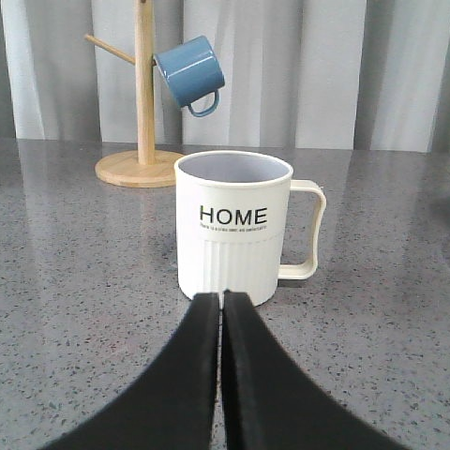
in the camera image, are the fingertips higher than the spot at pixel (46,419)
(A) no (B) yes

B

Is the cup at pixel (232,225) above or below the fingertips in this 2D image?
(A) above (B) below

A

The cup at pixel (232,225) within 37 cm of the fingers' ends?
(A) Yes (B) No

A

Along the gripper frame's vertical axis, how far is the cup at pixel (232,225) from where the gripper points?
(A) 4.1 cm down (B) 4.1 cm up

A

